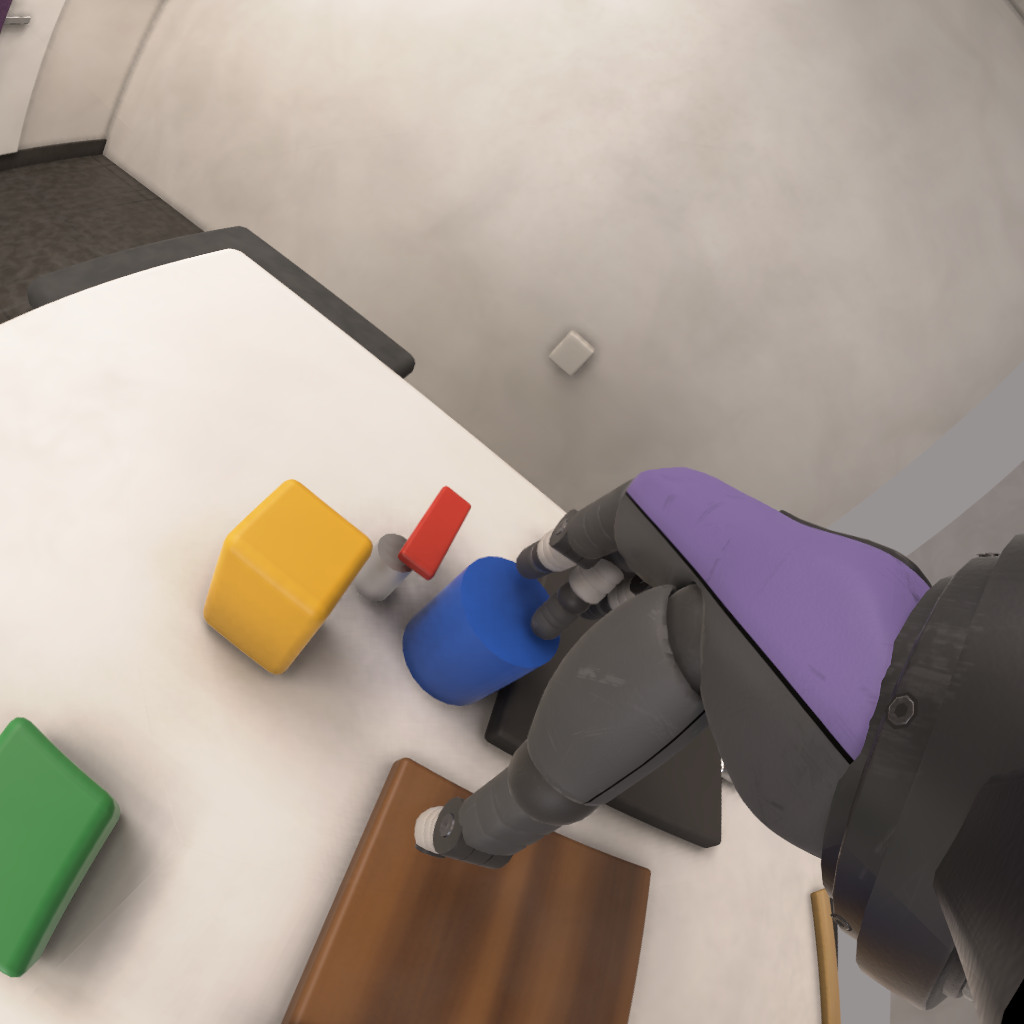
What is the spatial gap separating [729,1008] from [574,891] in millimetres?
172

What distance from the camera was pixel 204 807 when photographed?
0.12m

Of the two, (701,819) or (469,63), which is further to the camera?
(469,63)

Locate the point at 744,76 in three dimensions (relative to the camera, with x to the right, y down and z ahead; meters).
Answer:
(0.663, -1.243, 0.889)

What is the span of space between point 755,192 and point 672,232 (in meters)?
0.29

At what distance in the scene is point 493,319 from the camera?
4.959ft

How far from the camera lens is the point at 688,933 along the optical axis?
7.63 inches

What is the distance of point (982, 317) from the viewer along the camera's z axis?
3.340 ft

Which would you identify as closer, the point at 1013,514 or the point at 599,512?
the point at 599,512

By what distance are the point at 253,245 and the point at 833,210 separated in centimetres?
150.5

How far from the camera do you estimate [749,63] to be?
85.9 centimetres

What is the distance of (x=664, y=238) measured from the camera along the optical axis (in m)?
1.24

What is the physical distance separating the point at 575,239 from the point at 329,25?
1.20 metres

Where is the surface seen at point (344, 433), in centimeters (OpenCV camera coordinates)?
(-9.7, -4.6, 27.1)

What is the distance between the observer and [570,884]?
0.17 metres

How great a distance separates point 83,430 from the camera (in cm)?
15.8

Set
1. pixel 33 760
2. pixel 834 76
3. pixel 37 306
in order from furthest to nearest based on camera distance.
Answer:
pixel 834 76
pixel 37 306
pixel 33 760

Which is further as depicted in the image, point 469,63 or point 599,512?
point 469,63

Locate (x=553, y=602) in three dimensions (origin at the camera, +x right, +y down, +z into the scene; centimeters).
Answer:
(1.6, 3.6, 19.0)

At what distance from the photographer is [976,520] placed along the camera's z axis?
2922 millimetres

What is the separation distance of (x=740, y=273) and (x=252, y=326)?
4.667 ft

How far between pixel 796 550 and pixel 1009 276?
201.5 cm

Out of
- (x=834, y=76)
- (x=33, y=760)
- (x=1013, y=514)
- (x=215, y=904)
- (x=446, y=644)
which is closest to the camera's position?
(x=33, y=760)
